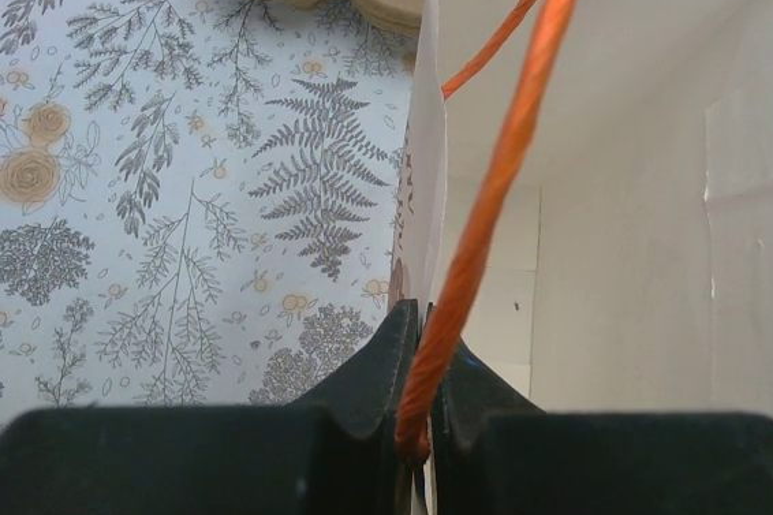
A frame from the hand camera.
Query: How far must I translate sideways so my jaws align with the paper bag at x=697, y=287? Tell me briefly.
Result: Estimate: 110 mm to the right.
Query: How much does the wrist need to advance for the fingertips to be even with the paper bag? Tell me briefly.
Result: Still 44 mm.
